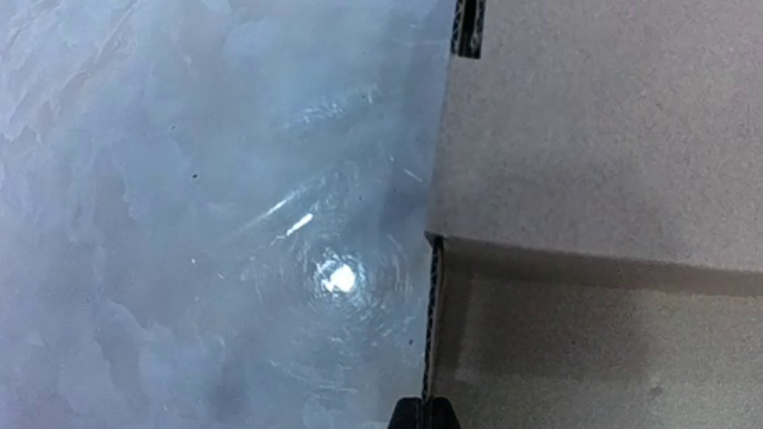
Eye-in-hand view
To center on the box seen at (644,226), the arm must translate right.
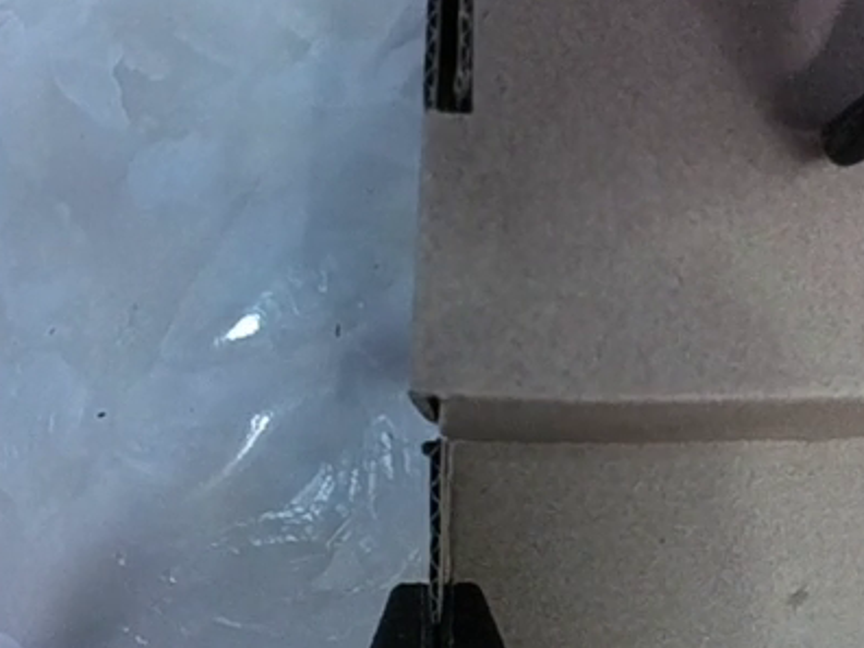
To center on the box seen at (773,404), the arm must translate right.
